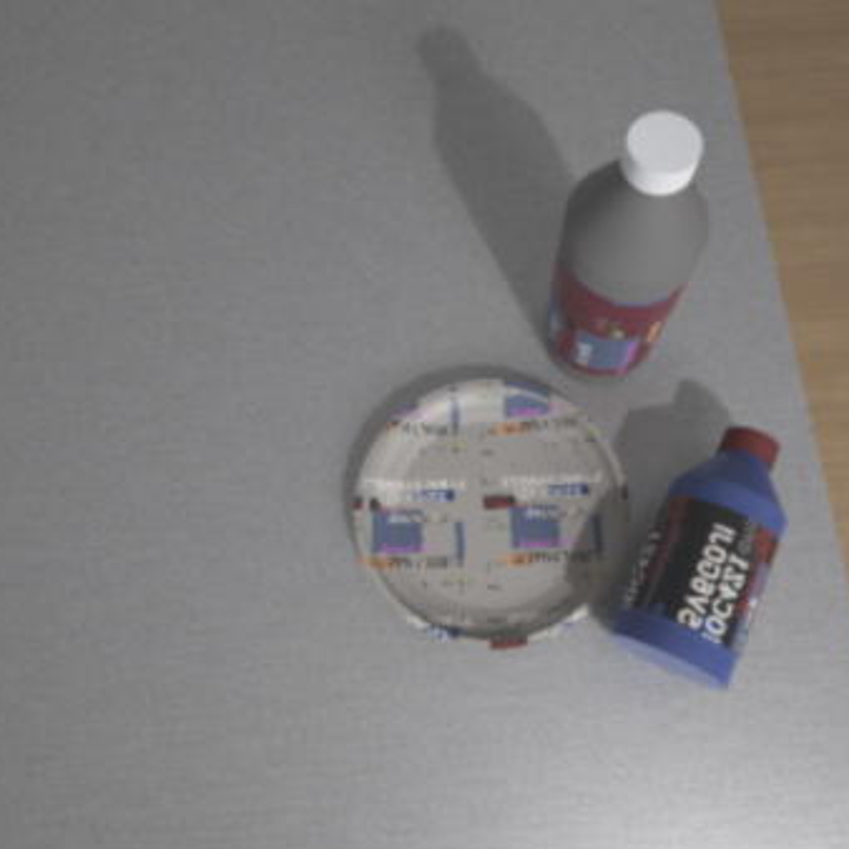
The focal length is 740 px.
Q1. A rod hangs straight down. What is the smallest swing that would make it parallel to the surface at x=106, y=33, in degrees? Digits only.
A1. 90

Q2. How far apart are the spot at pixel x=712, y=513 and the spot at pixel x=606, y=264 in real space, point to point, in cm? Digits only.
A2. 13.1

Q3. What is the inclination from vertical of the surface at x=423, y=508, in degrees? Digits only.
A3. 90

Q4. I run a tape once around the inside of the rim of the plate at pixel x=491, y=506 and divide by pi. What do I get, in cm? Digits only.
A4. 14.3

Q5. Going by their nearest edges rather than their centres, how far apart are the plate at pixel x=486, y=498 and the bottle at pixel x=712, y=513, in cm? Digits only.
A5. 0.9

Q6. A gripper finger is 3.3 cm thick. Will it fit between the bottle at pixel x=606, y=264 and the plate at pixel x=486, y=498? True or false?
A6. false

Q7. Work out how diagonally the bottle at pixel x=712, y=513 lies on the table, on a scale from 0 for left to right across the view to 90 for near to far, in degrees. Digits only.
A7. 63

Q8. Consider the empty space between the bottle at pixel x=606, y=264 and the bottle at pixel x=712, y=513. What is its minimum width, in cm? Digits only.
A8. 6.1

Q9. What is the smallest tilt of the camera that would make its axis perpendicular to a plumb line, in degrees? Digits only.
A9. 70

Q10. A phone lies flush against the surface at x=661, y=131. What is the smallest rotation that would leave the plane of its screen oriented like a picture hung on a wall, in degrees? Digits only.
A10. 90

